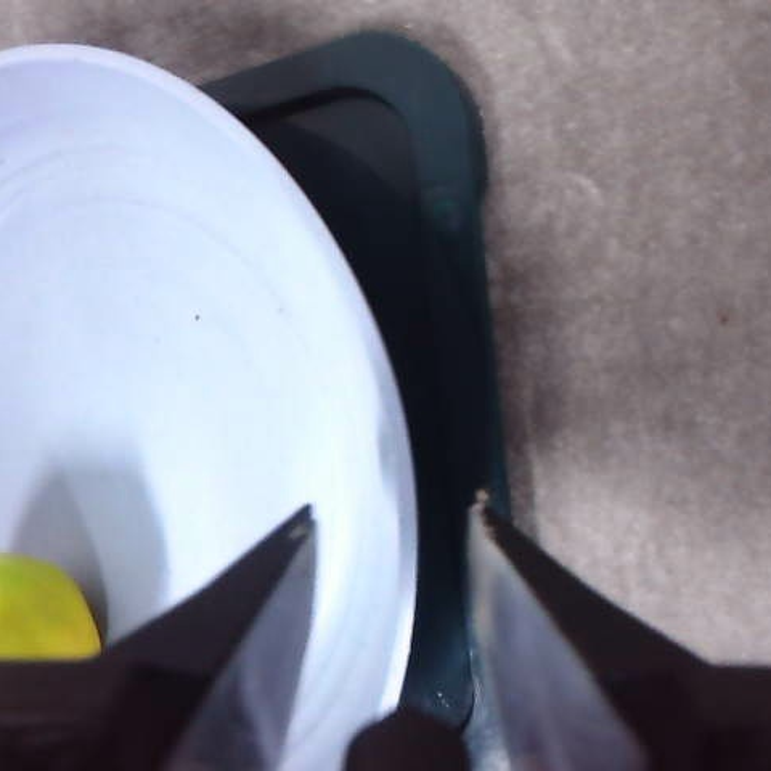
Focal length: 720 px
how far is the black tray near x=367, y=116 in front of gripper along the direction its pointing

Around 5.7 centimetres

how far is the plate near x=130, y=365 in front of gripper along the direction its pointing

Around 6.6 centimetres

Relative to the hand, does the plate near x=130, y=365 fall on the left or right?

Left

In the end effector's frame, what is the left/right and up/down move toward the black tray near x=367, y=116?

Left: 0.7 centimetres / up: 6.9 centimetres

